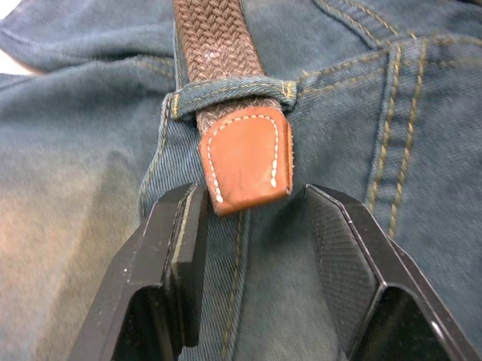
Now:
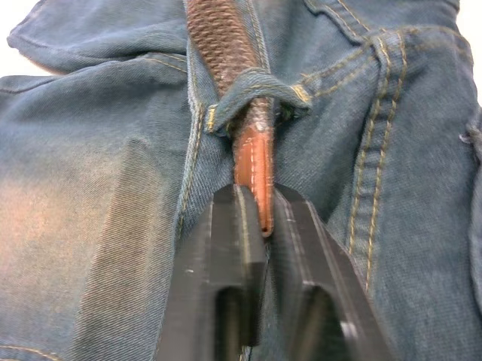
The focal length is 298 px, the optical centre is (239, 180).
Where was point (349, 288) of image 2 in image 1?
on the gripper
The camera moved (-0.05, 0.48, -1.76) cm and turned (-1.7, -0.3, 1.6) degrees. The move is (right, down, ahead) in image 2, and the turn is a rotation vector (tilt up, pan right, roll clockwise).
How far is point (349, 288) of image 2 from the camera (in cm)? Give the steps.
Same point in image 1: it moves with the camera, so can't triangulate
Estimated depth ≈ 5.8 cm
